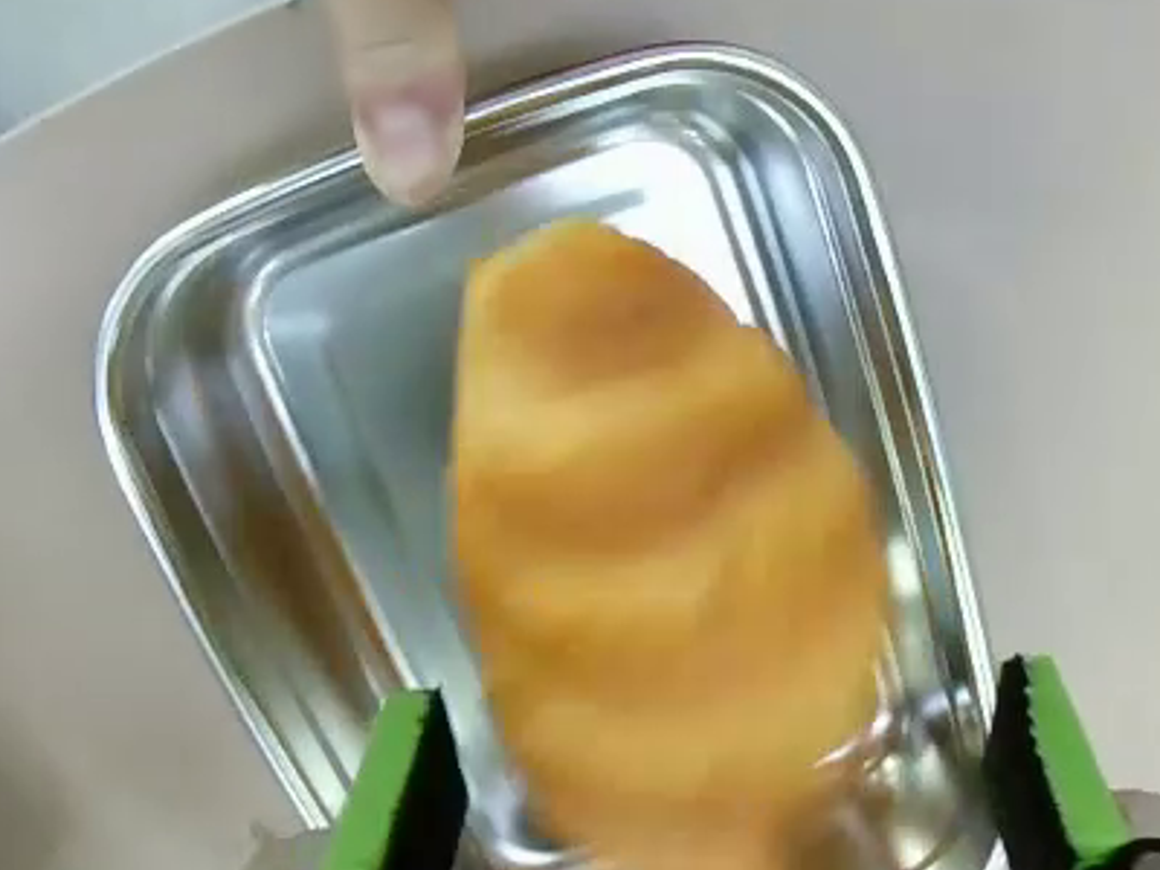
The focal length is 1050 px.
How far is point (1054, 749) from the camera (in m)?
0.112
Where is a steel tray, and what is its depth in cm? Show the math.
Pixel: (279, 334)
Edges: (225, 680), (935, 443)
Size in the image = √((935 - 225)² + (680 - 443)²) = 749 px
True size ≈ 12.8 cm
Distance from the camera = focal length · true size / size in the image = 1050 · 12.8 / 749 = 17.9 cm
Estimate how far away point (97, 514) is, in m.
0.210
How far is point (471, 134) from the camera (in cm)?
15.2
